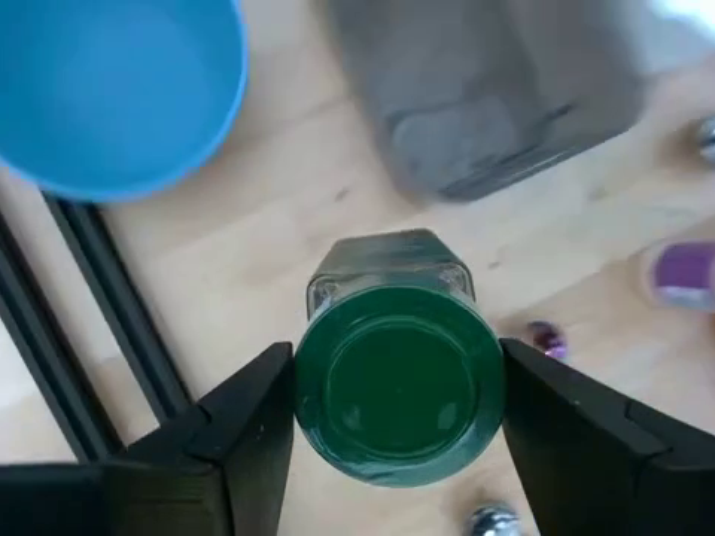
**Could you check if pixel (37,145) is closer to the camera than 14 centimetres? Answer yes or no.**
no

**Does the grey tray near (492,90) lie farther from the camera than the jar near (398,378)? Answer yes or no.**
yes

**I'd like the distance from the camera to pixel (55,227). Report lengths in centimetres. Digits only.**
29.4

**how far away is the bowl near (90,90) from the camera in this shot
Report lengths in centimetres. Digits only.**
27.8

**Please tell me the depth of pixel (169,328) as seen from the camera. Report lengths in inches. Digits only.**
12.2

